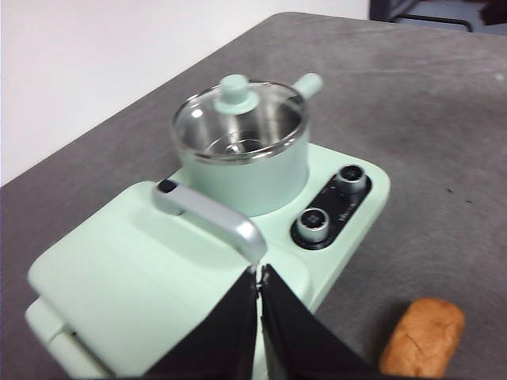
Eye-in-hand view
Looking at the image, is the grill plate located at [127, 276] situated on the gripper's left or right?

left

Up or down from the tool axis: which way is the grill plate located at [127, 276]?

down

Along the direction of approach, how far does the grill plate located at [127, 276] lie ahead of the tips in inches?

7.3

